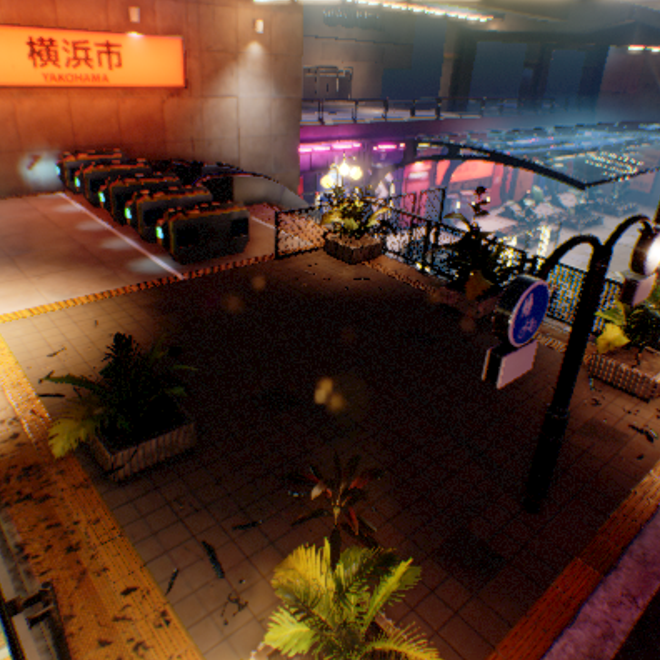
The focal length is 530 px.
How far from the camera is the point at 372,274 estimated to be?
12.4 m

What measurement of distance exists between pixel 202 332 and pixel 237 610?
5370mm

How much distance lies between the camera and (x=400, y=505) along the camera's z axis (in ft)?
20.5

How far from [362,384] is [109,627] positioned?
182 inches

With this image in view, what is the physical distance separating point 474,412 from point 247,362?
365 cm

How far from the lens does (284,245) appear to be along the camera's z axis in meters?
13.8

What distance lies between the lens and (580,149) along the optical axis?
90.2 feet

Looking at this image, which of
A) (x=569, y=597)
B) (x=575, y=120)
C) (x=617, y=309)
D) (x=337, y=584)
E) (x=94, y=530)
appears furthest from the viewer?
(x=575, y=120)

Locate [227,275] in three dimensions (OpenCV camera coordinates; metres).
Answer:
(-2.25, -1.24, 11.89)

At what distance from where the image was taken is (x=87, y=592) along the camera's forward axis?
5173 mm

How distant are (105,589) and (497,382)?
160 inches

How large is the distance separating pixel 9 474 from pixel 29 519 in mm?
836

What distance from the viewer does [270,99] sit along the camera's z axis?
68.0ft

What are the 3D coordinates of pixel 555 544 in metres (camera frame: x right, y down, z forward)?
(2.46, 2.31, 5.85)

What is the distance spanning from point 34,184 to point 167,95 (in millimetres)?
5250

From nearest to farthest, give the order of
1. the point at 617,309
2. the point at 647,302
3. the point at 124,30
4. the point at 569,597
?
the point at 569,597 → the point at 647,302 → the point at 617,309 → the point at 124,30

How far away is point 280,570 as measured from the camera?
4447 millimetres

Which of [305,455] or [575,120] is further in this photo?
[575,120]

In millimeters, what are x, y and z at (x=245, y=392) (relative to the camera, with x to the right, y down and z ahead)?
(-1234, 907, 8059)

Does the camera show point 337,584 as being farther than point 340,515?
No

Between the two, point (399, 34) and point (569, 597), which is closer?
point (569, 597)

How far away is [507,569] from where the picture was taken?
555cm

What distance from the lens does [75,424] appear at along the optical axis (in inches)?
234
